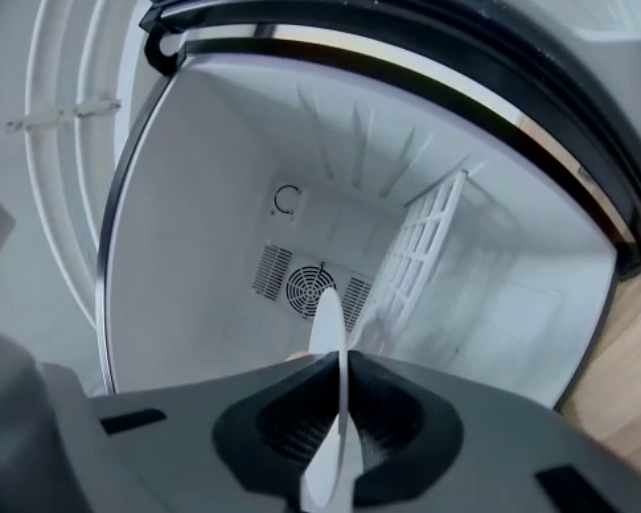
Q1. How far back is point (200, 93) relative to point (360, 361), as seen by the camera? Give it in inches.
A1. 1.5 inches

Q2. Of point (481, 254) and point (459, 155), is the latter farther from the camera? Return a boolean.
A2. false

Q3. From where this photo was taken, how far away is point (427, 306)? Give it in inches.
A3. 11.5 inches

Q4. How much distance separates the camera from point (501, 282)? Give it in inches.
A4. 8.4 inches

Q5. Calculate the distance from point (459, 155) to point (427, 306). Give it in inches.
A5. 10.0 inches

Q6. Estimate, in the real 3D scene, the distance from point (200, 93) to point (481, 254). Give it in inches.
A6. 16.2 inches

Q7. Please compute the straight-line distance between point (360, 361) and point (224, 218). Give it in inches.
A7. 9.6 inches

